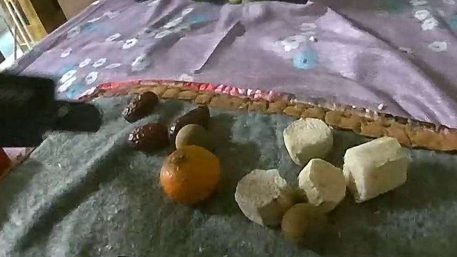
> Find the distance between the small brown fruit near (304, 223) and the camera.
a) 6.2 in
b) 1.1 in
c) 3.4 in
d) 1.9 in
a
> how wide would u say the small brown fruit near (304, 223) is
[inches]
0.8 in
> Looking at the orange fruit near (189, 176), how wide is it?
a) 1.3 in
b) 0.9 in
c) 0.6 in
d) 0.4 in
a
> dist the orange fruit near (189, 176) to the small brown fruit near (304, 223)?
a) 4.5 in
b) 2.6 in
b
